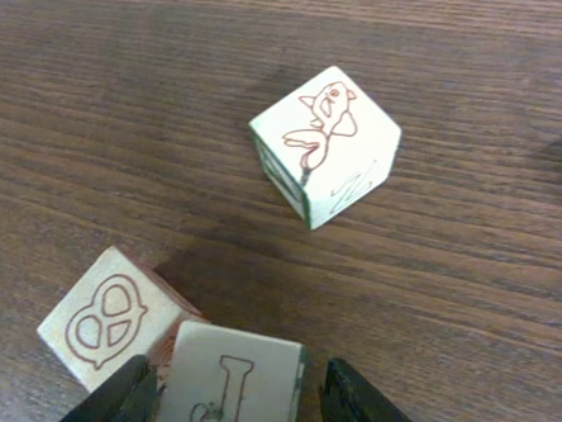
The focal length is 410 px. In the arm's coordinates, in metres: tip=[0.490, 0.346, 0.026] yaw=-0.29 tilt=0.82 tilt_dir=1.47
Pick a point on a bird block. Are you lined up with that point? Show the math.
Bird block: pixel (325, 143)
Spot straight below the gripper: (235, 377)
Offset right in the image ≈ 0.025 m
Offset up in the image ≈ 0.060 m
Image right, in the arm's axes = (cos(yaw), sin(yaw)) = (cos(-0.29), sin(-0.29)) = (0.958, -0.286)
Image up, in the arm's axes = (-sin(yaw), cos(yaw)) = (0.286, 0.958)
Move = offset right * image right + offset up * image up = 0.025 * (0.958, -0.286) + 0.060 * (0.286, 0.958) = (0.041, 0.050) m
Goal = tip + move = (0.490, 0.346) + (0.041, 0.050) = (0.531, 0.396) m
Length of the move = sqrt(0.041^2 + 0.050^2) = 0.065 m
Lined up (within 0.02 m)? 0.065 >= 0.02, so no
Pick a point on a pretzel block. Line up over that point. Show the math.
Pretzel block: pixel (108, 332)
Spot straight below the gripper: (235, 377)
Offset right in the image ≈ -0.034 m
Offset up in the image ≈ 0.011 m
Image right, in the arm's axes = (cos(yaw), sin(yaw)) = (cos(-0.29), sin(-0.29)) = (0.958, -0.286)
Image up, in the arm's axes = (-sin(yaw), cos(yaw)) = (0.286, 0.958)
Move = offset right * image right + offset up * image up = -0.034 * (0.958, -0.286) + 0.011 * (0.286, 0.958) = (-0.029, 0.020) m
Goal = tip + move = (0.490, 0.346) + (-0.029, 0.020) = (0.461, 0.366) m
Length of the move = sqrt((-0.029)^2 + 0.020^2) = 0.035 m
Already lined up (within 0.02 m)? 0.035 >= 0.02, so no
